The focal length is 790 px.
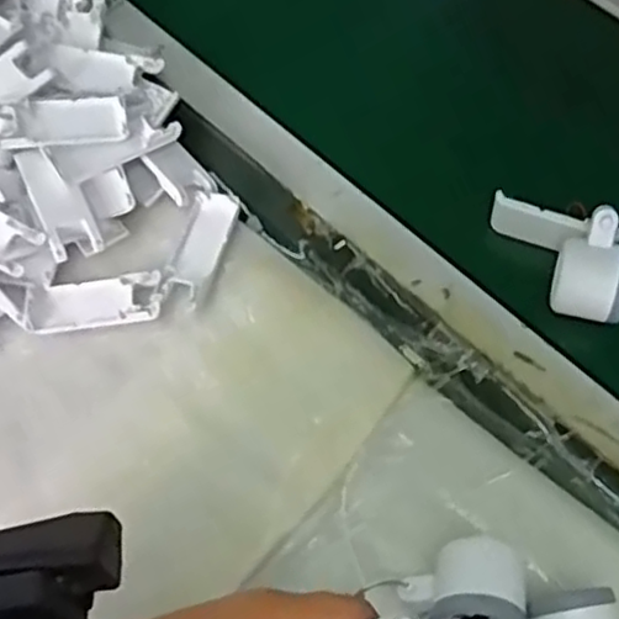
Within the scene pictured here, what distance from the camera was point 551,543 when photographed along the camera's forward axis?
52.6 cm

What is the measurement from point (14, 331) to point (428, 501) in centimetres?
34.5

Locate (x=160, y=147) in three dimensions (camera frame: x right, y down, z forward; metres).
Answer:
(-0.119, -0.131, 0.678)

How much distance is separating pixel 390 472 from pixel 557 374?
149 mm

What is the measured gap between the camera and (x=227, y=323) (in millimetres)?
619

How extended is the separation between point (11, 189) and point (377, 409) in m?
0.33

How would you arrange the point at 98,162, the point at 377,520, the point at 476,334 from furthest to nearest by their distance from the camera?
1. the point at 98,162
2. the point at 476,334
3. the point at 377,520

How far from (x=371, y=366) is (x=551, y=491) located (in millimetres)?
160

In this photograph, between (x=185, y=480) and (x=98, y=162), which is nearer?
(x=185, y=480)

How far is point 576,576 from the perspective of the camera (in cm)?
51.3

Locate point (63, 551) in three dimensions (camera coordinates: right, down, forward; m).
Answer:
(-0.097, 0.097, 0.325)

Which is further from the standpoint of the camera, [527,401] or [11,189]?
[11,189]

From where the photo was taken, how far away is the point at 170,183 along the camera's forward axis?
0.67 meters

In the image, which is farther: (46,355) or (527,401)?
(46,355)

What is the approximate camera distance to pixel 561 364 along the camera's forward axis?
588 millimetres

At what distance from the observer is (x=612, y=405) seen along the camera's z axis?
57.0 centimetres

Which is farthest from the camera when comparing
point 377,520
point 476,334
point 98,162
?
point 98,162

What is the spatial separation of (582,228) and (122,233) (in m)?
0.36

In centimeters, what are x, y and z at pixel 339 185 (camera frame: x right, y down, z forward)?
(2.7, -10.3, 67.7)

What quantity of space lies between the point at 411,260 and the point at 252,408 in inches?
6.87

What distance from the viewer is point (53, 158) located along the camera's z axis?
0.66m

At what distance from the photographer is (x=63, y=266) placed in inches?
25.80

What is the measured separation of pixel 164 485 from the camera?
1.887 ft
